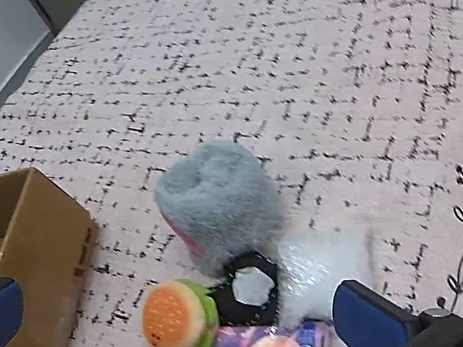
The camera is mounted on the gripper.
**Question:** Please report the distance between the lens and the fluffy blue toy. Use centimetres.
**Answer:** 31.8

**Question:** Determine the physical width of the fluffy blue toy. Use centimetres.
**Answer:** 7.5

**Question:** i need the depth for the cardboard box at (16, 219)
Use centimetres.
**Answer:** 36.1

